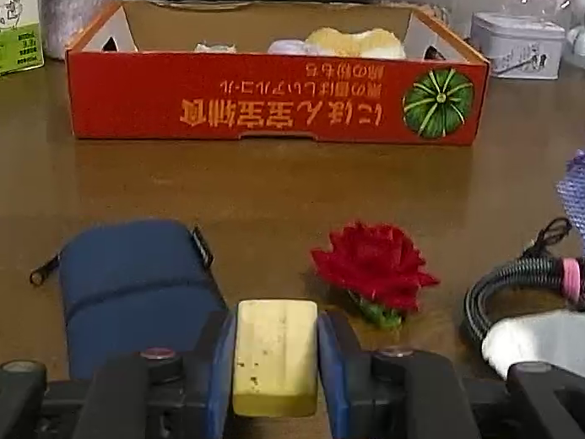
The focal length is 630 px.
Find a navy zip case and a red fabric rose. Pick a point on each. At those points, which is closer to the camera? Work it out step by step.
Navy zip case: at (134, 287), depth ≈ 26.8 cm
Red fabric rose: at (374, 271), depth ≈ 29.5 cm
Comparison: 26.8 < 29.5
Closer to the camera: navy zip case
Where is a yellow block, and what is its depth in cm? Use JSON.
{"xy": [276, 358], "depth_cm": 12.9}
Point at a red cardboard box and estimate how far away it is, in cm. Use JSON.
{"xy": [276, 113], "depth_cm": 48.0}
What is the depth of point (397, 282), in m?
0.29
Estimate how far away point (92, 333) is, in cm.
24.3
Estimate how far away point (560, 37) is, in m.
0.70
